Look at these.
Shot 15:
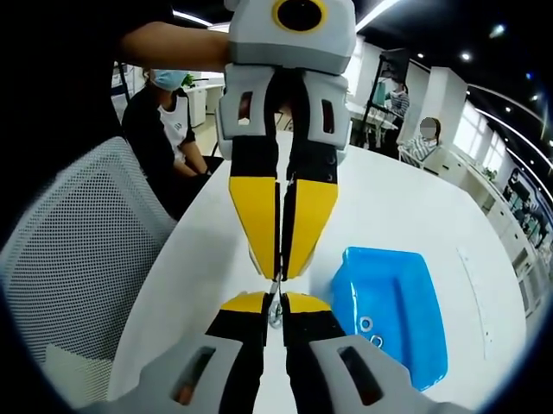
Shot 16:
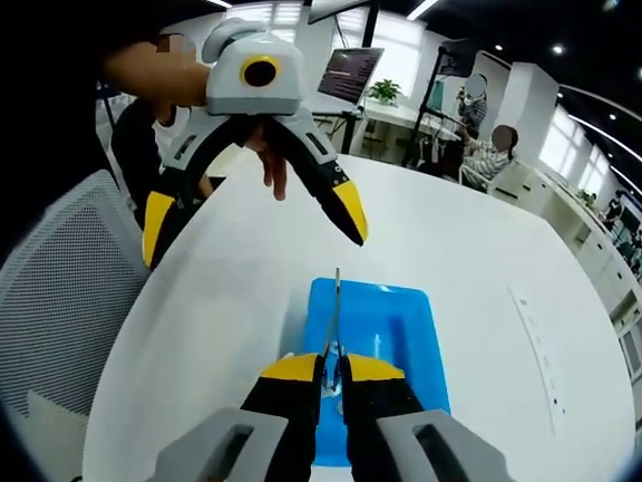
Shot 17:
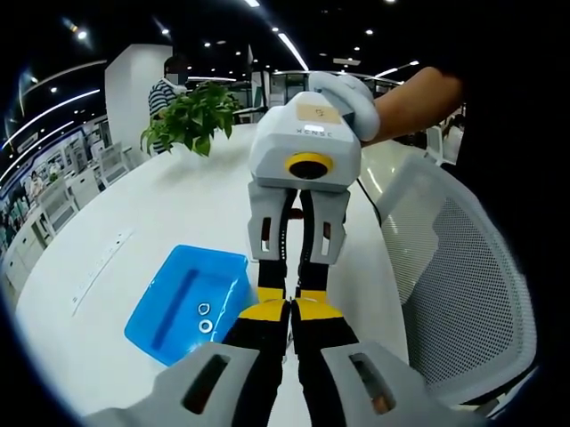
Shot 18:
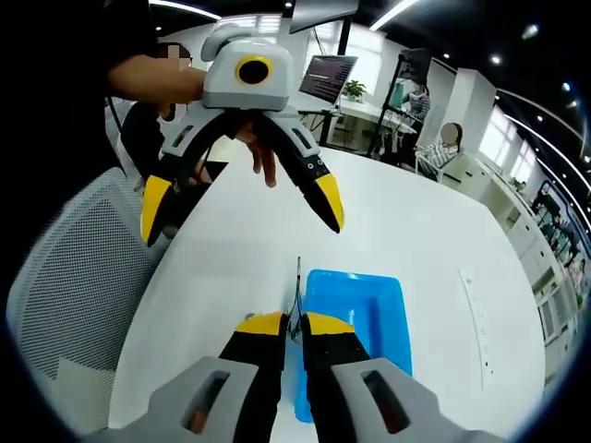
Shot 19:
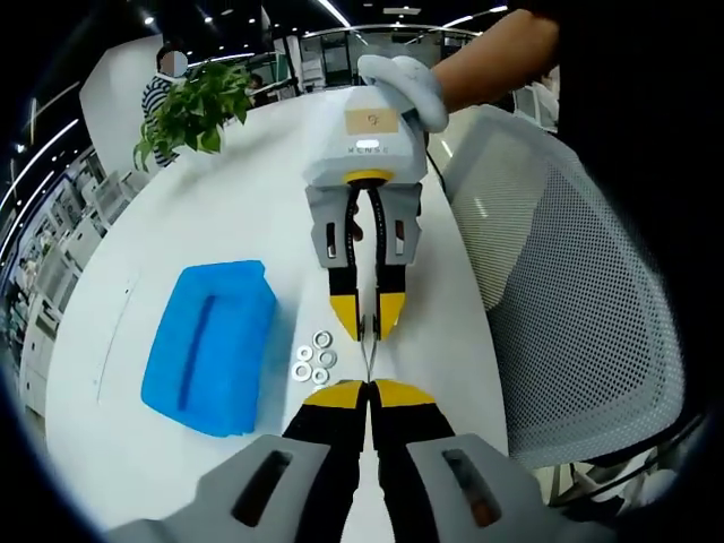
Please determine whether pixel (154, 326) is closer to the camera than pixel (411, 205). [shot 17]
Yes
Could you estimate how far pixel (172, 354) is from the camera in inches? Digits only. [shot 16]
7.3
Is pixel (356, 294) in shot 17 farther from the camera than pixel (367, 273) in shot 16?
No
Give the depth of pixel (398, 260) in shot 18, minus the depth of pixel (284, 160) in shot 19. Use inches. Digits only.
-7.5
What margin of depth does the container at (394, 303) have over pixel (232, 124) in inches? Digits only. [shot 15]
3.8
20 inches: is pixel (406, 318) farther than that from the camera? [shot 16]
No
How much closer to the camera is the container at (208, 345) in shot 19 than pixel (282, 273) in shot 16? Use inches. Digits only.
3.0
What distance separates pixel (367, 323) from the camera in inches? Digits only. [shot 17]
7.9
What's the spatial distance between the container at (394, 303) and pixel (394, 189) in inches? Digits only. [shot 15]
12.9
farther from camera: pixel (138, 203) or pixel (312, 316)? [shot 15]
pixel (138, 203)
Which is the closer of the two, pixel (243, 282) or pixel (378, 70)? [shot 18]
pixel (243, 282)
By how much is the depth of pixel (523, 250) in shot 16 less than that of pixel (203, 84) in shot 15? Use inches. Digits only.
102.9
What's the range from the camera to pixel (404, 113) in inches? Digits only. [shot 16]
83.8
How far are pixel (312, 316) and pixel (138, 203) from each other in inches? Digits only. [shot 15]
9.2
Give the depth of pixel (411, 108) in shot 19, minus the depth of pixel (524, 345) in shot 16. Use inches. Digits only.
-5.2
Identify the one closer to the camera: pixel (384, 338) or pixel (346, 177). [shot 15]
pixel (384, 338)
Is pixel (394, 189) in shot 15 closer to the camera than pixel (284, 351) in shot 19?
No
